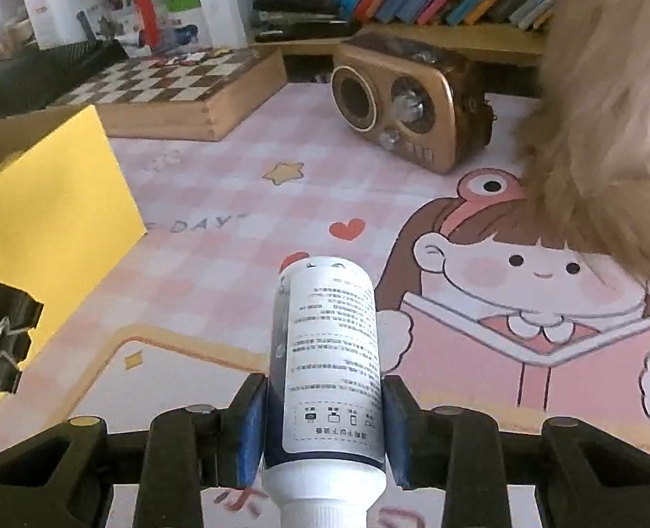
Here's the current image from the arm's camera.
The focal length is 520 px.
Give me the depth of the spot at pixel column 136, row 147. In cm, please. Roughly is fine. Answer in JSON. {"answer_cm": 53}
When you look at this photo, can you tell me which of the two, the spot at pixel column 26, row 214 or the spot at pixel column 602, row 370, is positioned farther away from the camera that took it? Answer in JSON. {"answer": "spot at pixel column 26, row 214"}
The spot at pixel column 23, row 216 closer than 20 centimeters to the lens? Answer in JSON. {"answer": false}
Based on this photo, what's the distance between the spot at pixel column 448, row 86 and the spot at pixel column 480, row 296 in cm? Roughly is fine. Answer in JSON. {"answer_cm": 15}
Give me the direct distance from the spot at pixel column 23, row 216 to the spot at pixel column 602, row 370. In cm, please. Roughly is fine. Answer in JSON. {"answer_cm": 35}
